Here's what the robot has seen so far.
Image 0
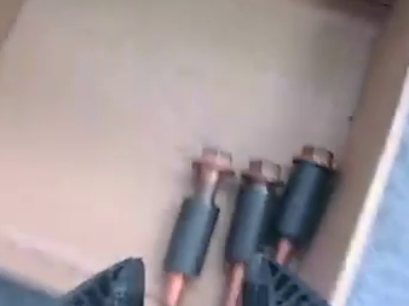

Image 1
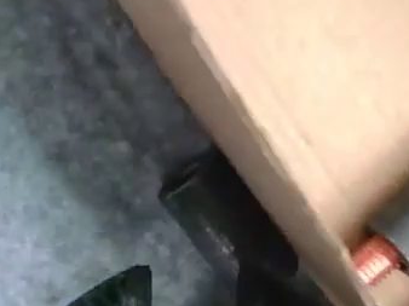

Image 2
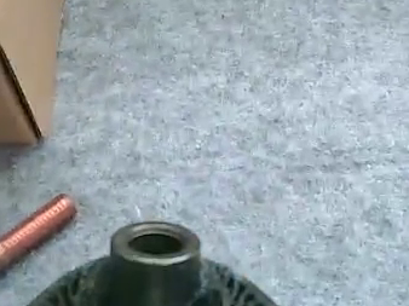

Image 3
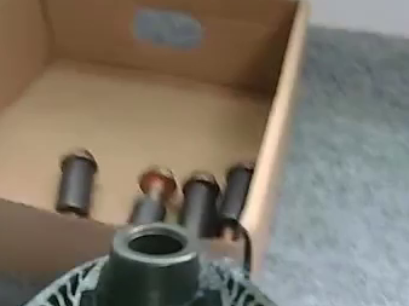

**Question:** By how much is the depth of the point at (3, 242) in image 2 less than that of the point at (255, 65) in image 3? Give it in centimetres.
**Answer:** 18

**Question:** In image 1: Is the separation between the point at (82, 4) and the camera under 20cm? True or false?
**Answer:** True

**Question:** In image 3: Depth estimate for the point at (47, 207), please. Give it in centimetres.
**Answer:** 28

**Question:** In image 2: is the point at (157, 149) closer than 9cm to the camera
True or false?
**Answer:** False

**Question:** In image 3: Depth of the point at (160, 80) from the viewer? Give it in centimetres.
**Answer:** 37

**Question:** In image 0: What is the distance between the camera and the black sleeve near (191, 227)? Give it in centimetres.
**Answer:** 23

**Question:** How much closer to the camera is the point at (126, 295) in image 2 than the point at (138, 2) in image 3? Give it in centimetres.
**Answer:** 24

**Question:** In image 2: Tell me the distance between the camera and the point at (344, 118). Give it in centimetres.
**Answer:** 21

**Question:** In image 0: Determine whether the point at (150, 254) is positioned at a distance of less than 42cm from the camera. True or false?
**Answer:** True

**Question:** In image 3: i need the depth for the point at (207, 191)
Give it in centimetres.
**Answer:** 27

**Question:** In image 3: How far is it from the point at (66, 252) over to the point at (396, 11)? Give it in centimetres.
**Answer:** 30

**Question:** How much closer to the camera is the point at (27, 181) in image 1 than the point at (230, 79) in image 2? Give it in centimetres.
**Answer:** 8

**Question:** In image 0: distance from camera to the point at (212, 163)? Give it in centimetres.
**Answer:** 24

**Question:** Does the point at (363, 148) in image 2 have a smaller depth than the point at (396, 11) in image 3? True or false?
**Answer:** True

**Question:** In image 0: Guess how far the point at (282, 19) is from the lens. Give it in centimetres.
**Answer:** 27

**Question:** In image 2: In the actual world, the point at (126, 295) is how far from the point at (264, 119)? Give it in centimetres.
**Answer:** 11

